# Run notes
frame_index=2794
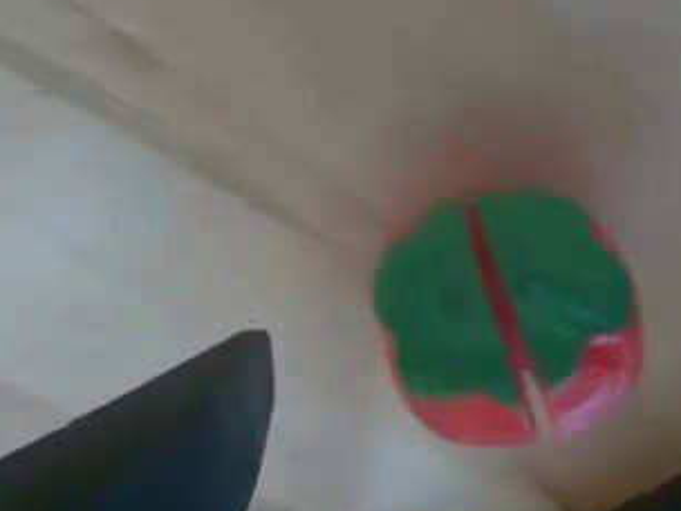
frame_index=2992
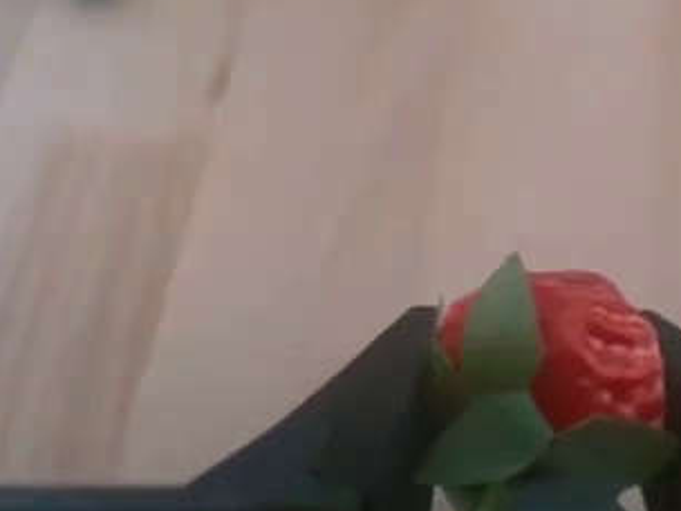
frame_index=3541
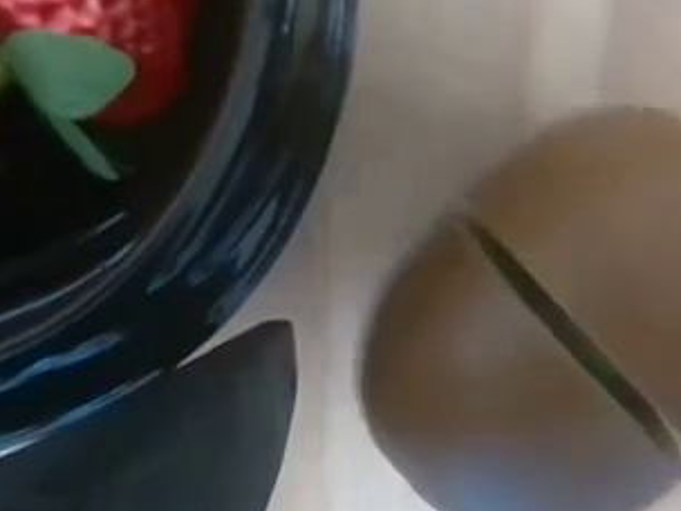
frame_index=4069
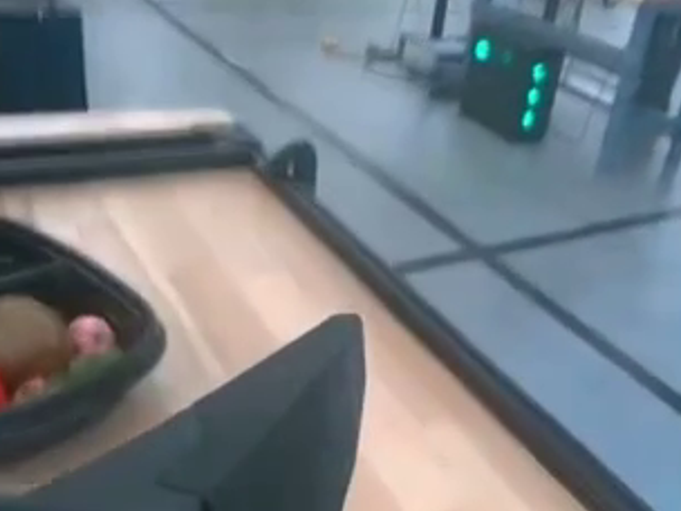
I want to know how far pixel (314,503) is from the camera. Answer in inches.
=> 3.6 in
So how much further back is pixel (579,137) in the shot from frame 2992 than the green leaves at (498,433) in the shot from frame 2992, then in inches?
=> 2.7 in
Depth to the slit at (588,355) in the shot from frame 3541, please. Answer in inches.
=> 3.5 in
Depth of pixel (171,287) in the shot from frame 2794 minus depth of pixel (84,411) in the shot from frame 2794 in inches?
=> -1.0 in
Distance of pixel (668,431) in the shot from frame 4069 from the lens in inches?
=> 61.0 in
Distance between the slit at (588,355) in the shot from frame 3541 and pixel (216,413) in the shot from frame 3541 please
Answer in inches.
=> 1.8 in
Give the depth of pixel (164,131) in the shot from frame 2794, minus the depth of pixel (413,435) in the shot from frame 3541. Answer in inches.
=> 0.9 in
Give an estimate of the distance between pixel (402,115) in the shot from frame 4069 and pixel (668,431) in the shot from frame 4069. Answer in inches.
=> 78.7 in
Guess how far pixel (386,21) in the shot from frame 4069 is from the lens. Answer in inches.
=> 163.5 in
